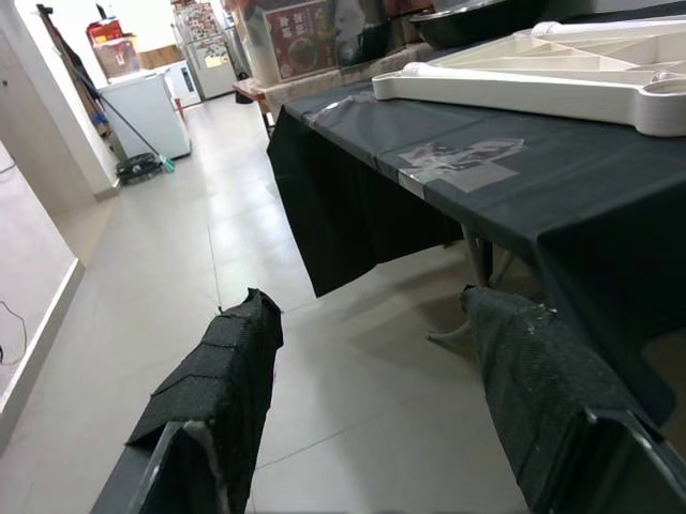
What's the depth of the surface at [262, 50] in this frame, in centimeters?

approx. 130.4 cm

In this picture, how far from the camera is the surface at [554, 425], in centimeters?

approx. 6.8 cm

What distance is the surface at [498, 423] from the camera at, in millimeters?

approx. 89 mm

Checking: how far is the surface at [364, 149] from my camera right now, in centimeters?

approx. 56.1 cm

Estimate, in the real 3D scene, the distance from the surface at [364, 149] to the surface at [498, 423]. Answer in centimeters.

approx. 50.3 cm

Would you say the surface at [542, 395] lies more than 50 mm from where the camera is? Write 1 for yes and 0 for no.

1

